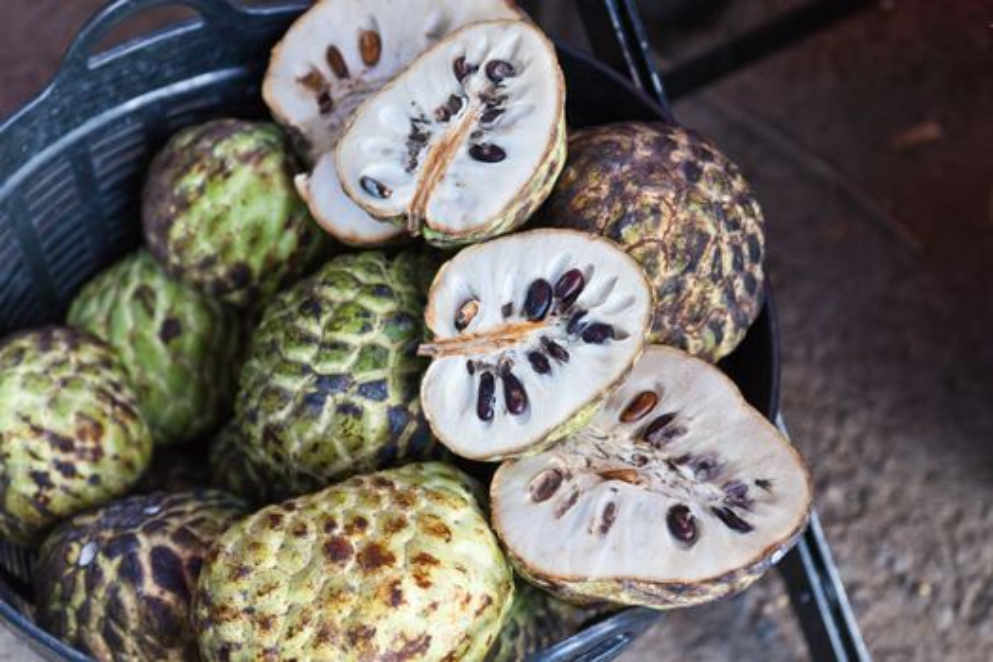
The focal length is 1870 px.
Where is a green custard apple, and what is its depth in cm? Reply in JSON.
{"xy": [337, 373], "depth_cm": 65.4}
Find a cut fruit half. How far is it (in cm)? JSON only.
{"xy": [655, 494], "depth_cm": 63.9}
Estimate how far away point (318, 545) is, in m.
0.601
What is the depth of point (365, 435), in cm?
65.7
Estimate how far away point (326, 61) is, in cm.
73.0
